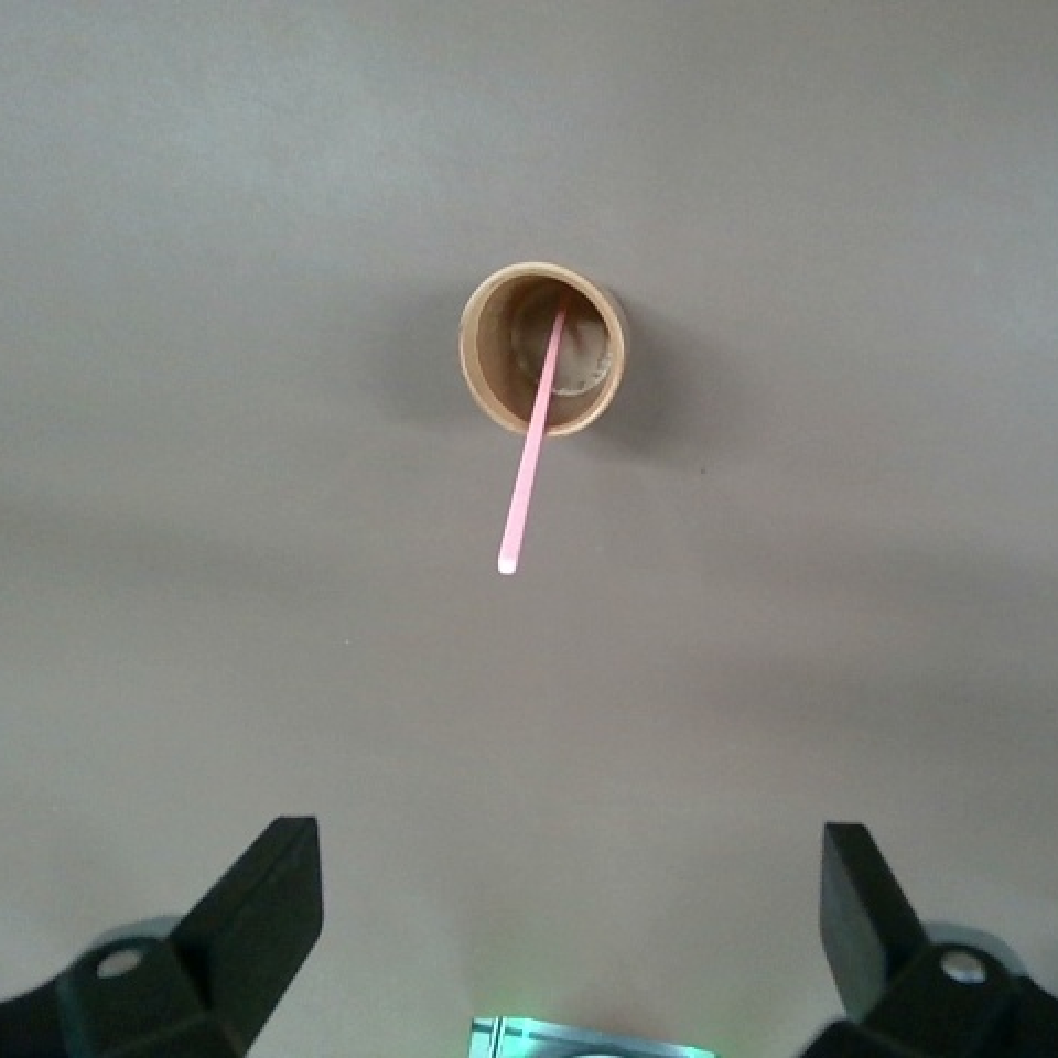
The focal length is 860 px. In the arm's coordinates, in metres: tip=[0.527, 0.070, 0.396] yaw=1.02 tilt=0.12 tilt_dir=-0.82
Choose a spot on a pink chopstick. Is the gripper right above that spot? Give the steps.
Pink chopstick: pixel (538, 406)
Going straight down, the gripper lands at: (631, 482)
Gap right in the image ≈ -0.042 m
Gap up in the image ≈ 0.060 m
Image right, in the arm's axes = (cos(yaw), sin(yaw)) = (cos(1.02), sin(1.02)) = (0.523, 0.852)
Image up, in the arm's axes = (-sin(yaw), cos(yaw)) = (-0.852, 0.523)
Move = gap right · image right + gap up · image up = -0.042 · (0.523, 0.852) + 0.060 · (-0.852, 0.523) = (-0.073, -0.004) m
Goal = tip + move = (0.527, 0.070) + (-0.073, -0.004) = (0.454, 0.066) m
Length of the move = √((-0.073)² + (-0.004)²) = 0.073 m
Lined up (within 0.02 m)? 0.073 ≥ 0.02, so no
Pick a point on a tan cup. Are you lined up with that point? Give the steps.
Tan cup: pixel (589, 369)
Going straight down, the gripper lands at: (631, 482)
Gap right in the image ≈ -0.024 m
Gap up in the image ≈ 0.073 m
Image right, in the arm's axes = (cos(yaw), sin(yaw)) = (cos(1.02), sin(1.02)) = (0.523, 0.852)
Image up, in the arm's axes = (-sin(yaw), cos(yaw)) = (-0.852, 0.523)
Move = gap right · image right + gap up · image up = -0.024 · (0.523, 0.852) + 0.073 · (-0.852, 0.523) = (-0.075, 0.018) m
Goal = tip + move = (0.527, 0.070) + (-0.075, 0.018) = (0.452, 0.088) m
Length of the move = √((-0.075)² + 0.018²) = 0.077 m
Lined up (within 0.02 m)? 0.077 ≥ 0.02, so no
